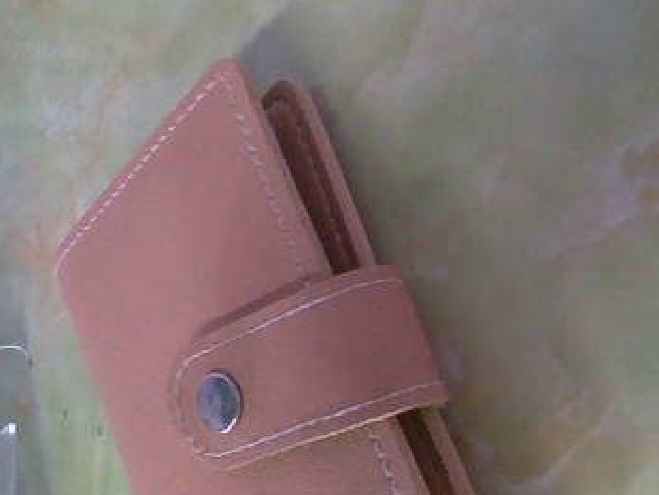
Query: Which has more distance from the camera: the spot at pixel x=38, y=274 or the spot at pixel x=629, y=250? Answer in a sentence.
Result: My answer is the spot at pixel x=38, y=274.
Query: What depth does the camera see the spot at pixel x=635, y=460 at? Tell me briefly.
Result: Around 95 mm.
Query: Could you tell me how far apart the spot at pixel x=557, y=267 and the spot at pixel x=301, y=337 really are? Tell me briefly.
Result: Just about 39 mm.
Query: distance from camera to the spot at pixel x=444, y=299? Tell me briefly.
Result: Approximately 116 mm.
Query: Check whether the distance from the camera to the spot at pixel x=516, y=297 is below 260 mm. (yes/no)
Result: yes
